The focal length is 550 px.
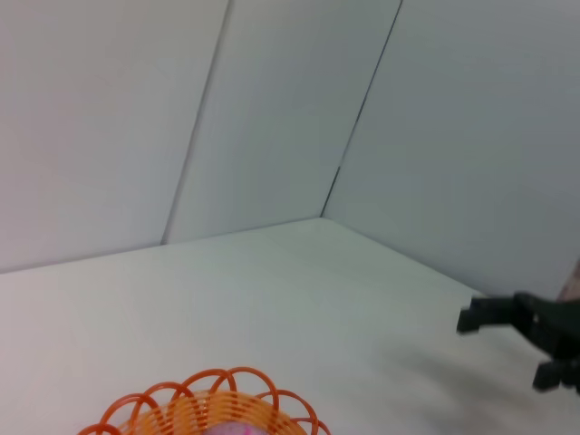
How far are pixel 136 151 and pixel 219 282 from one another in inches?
6.18

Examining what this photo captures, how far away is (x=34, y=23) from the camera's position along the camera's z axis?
0.385 meters

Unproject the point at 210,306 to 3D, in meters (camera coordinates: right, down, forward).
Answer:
(-0.068, 0.081, 0.517)

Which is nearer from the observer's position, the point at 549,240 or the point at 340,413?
the point at 340,413

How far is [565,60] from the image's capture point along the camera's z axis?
75.9 cm

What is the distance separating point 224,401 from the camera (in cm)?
35.5

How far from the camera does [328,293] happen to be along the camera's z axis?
63.7 cm

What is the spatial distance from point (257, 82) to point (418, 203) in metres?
0.372

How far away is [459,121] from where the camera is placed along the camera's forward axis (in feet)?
2.739

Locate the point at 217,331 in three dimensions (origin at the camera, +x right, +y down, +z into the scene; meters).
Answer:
(-0.058, 0.097, 0.481)

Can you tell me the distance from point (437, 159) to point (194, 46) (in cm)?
47.0

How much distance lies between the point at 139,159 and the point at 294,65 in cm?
24.9

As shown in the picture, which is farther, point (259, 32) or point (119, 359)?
point (259, 32)

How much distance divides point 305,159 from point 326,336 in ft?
1.092

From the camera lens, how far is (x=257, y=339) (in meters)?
0.490

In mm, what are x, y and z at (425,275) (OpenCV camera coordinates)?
(209, 83, 817)

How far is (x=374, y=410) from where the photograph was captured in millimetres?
446

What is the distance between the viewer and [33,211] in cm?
45.7

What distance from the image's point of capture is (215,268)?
601mm

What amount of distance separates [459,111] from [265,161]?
32.5cm

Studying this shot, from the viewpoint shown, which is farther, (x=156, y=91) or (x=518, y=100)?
(x=518, y=100)

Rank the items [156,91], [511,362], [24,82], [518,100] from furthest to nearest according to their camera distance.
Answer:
[518,100]
[511,362]
[156,91]
[24,82]

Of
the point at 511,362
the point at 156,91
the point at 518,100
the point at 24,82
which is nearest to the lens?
the point at 24,82
